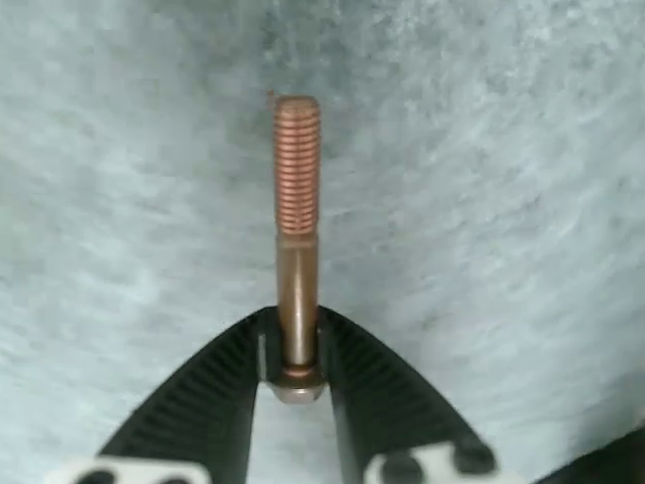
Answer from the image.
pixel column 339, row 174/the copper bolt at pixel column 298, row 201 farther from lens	Pixel column 339, row 174.
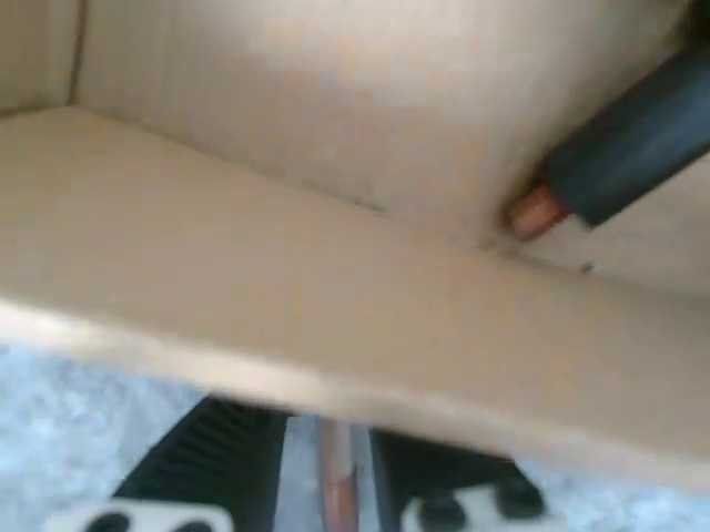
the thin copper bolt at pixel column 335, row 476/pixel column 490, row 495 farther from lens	The thin copper bolt at pixel column 335, row 476.
